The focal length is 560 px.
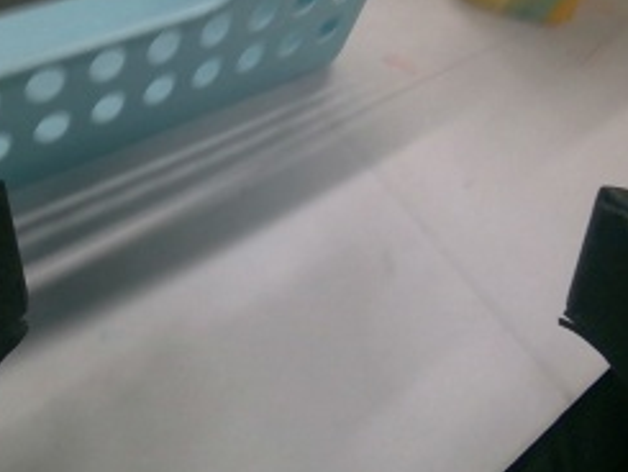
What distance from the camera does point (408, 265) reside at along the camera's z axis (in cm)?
16.8

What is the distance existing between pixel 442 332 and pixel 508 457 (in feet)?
0.118

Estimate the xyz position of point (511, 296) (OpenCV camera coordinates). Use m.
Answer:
(0.059, 0.018, 0.173)

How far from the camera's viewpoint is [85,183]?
0.152 meters

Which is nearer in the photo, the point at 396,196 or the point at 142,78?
the point at 142,78

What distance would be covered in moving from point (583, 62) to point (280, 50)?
0.458ft

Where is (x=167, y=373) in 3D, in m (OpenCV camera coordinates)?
(-0.036, 0.034, 0.134)

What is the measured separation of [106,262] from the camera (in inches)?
5.61

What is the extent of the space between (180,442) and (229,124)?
9.7cm

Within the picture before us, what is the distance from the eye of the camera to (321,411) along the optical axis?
0.140 meters

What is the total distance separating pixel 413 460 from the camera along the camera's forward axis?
5.52 inches

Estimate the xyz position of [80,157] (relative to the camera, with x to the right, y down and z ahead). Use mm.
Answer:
(-65, -22, 150)

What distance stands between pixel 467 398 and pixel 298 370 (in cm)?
4.7

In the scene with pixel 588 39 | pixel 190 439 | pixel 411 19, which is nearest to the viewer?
pixel 190 439

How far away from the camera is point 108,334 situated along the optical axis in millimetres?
134

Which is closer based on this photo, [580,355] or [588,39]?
[580,355]

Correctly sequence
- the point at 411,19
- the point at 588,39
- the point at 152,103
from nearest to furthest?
the point at 152,103 < the point at 411,19 < the point at 588,39

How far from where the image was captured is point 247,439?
0.431 feet

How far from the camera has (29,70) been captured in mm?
110

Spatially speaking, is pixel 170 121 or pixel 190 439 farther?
pixel 170 121

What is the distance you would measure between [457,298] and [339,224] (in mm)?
41

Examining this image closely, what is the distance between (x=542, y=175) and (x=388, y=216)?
0.064m

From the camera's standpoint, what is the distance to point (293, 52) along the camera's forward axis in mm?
175
